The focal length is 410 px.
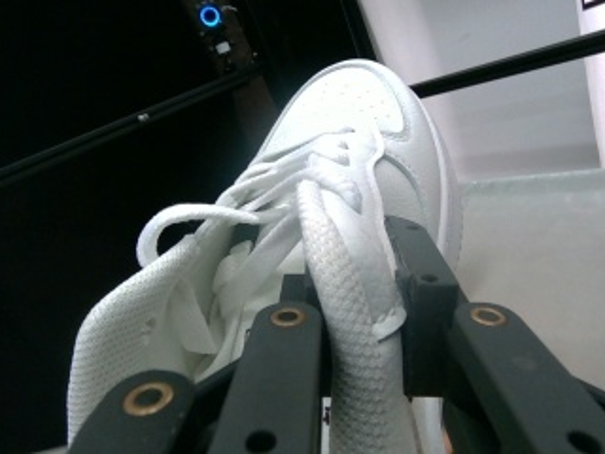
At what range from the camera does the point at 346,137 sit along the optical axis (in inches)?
5.93

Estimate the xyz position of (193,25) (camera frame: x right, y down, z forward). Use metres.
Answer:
(-0.342, -0.639, 1.320)

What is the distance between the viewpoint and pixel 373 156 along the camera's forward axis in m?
0.139

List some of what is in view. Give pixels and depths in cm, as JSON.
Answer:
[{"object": "padded collar", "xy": [345, 284], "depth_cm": 8.3}]

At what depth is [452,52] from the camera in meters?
1.525

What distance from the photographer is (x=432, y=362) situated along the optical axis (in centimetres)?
7.7

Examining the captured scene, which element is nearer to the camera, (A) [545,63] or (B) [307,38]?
(A) [545,63]

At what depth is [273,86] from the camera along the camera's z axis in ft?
4.764

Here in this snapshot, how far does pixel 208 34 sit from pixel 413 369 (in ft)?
4.773

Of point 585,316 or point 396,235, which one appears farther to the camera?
point 585,316

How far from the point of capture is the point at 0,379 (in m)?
1.067

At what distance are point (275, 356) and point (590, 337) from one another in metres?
0.212

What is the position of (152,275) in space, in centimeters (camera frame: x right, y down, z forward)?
(-3.7, 1.2, 10.3)

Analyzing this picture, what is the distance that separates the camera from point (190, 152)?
1.326 meters

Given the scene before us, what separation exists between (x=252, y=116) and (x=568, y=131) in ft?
3.722

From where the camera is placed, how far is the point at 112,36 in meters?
1.164

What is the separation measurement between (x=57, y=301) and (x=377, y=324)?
1.245 m

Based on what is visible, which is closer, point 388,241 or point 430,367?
point 430,367
